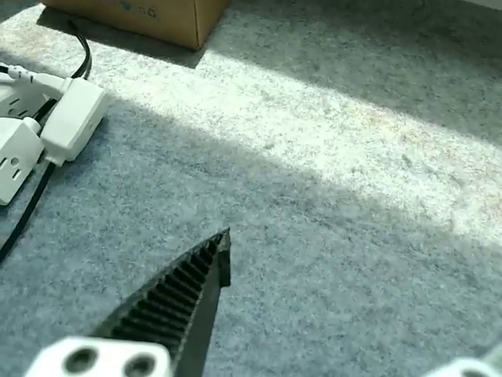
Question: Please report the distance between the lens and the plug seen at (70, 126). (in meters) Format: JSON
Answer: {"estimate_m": 0.21}

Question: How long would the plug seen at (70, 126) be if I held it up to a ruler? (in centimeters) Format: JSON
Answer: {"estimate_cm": 5}

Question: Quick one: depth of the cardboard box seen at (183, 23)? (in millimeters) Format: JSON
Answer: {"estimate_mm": 274}

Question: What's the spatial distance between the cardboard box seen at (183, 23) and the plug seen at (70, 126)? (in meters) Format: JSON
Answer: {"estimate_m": 0.12}

